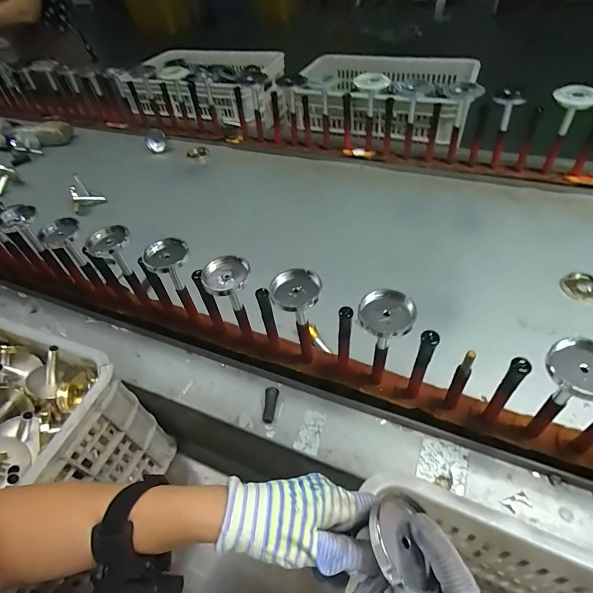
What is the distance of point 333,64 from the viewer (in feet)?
5.46

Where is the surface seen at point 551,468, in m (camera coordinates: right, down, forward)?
(0.314, 0.212, 0.469)

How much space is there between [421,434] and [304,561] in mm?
296

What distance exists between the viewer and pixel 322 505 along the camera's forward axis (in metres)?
0.29

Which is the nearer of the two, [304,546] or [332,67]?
[304,546]

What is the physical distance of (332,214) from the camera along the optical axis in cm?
131.8

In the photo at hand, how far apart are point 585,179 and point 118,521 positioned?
3.465 feet

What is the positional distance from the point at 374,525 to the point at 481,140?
0.88 meters

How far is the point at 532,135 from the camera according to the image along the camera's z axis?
826 mm

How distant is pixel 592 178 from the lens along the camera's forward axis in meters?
0.84

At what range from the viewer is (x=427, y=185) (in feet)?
3.36

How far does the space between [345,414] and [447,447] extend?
14.1 centimetres

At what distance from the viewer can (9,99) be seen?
1.96 meters

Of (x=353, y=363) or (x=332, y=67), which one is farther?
(x=332, y=67)

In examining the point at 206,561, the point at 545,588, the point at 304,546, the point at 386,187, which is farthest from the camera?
the point at 386,187

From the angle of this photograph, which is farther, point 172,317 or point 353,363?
point 172,317

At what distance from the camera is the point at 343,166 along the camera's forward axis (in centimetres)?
114.7

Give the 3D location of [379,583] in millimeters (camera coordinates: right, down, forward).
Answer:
(60, 210, 278)

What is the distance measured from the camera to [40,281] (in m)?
0.76

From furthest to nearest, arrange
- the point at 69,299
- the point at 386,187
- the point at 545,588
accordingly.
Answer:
the point at 386,187
the point at 69,299
the point at 545,588

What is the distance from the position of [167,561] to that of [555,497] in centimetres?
44.0

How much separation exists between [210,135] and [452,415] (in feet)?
3.80

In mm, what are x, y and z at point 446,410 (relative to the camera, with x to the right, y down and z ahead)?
(204, 155, 519)
